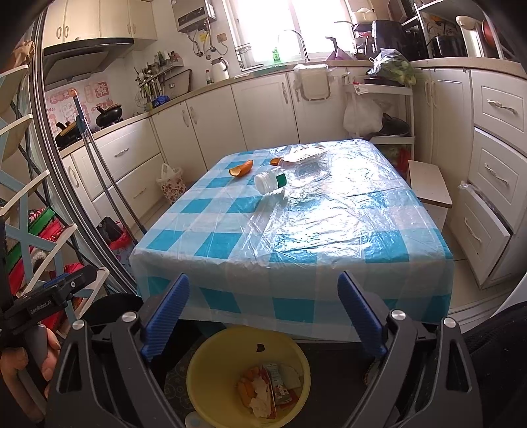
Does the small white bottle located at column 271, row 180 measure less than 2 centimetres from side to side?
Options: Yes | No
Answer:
No
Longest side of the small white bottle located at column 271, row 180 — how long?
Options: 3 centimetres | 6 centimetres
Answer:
6 centimetres
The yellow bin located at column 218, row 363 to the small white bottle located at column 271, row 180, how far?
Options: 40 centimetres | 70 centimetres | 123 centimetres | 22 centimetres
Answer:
40 centimetres
